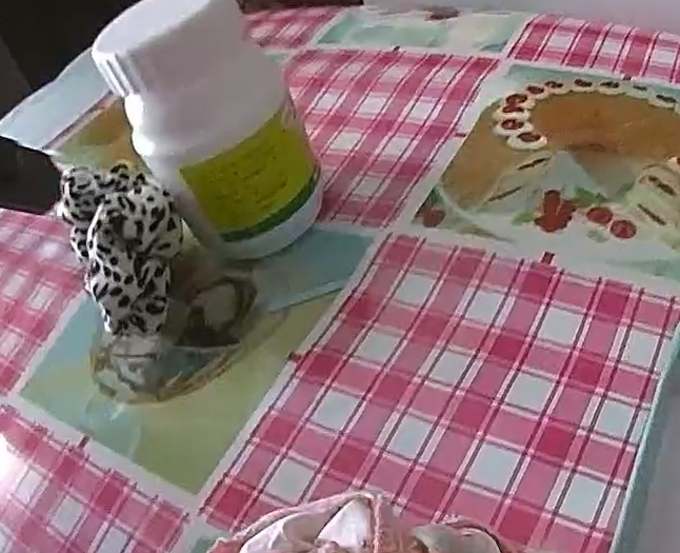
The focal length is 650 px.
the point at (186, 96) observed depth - 0.20 meters
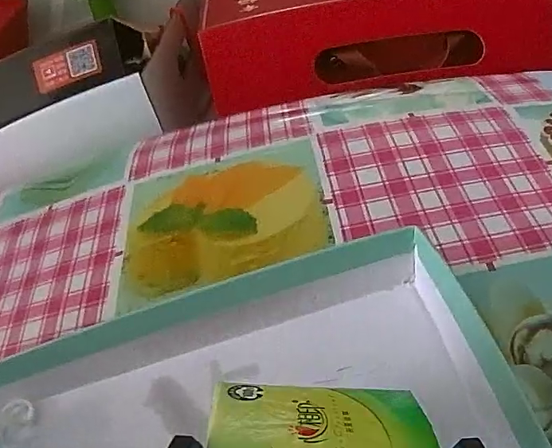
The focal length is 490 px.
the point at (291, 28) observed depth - 0.39 meters
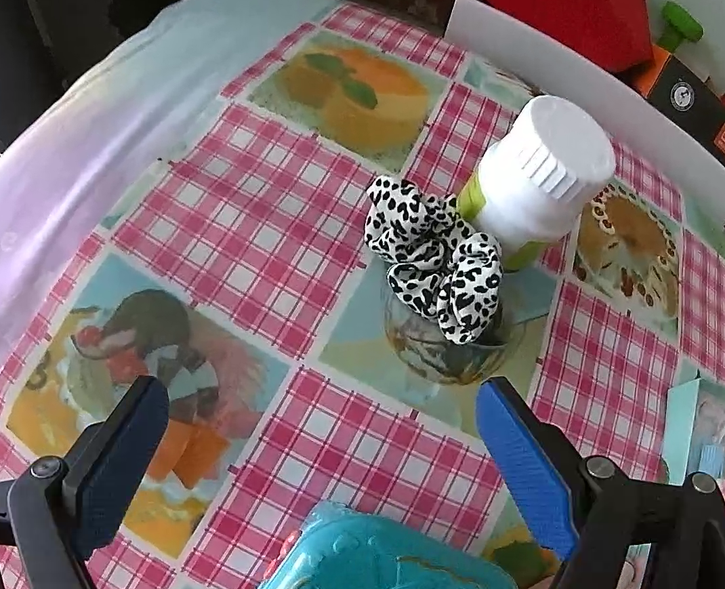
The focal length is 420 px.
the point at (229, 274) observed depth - 0.21 meters
